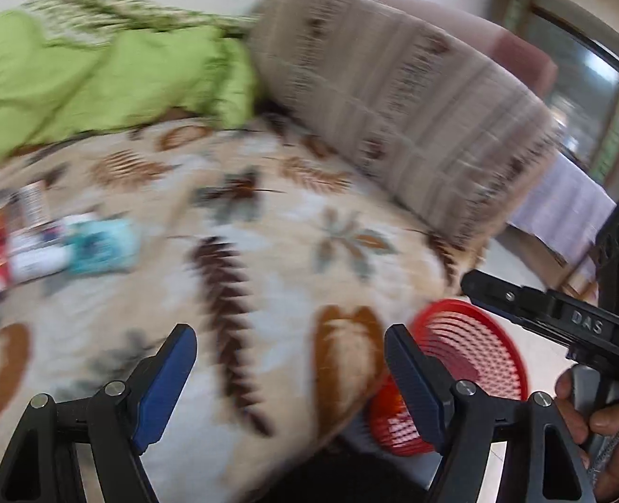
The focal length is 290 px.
> Report the depth value at the spot at pixel (342, 343). Report lengths in inches.
11.3
> Find the depth of the spot at pixel (507, 243). Report lengths in inches.
68.7
> Find the real distance, not the image one, between the spot at pixel (162, 395) and the spot at pixel (342, 343). Report lengths in inches.
9.1
> between the spot at pixel (373, 259) and the spot at pixel (450, 32) which is further from camera
spot at pixel (450, 32)
> what depth is the spot at pixel (162, 395) at
Report lengths in inches.
2.9
